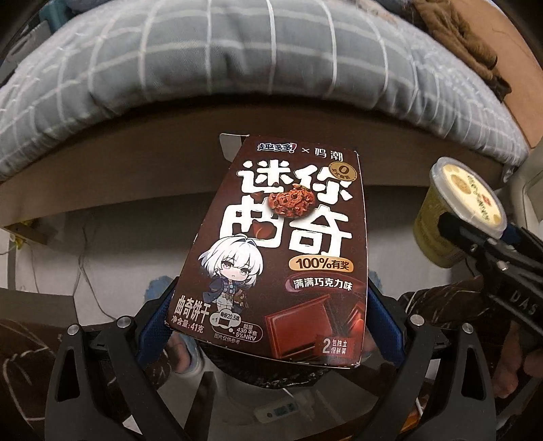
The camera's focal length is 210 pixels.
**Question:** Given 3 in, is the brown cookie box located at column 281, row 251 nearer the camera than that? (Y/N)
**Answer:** N

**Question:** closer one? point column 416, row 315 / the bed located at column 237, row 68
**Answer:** Point column 416, row 315.

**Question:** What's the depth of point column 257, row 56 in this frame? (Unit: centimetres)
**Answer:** Estimated at 11.1 cm.

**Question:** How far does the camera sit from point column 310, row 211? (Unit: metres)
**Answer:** Somewhere near 0.113 m.

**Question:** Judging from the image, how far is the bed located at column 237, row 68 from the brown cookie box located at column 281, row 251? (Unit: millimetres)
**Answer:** Looks like 127 mm.

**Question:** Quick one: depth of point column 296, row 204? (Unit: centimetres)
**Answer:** 11.6 cm from the camera.

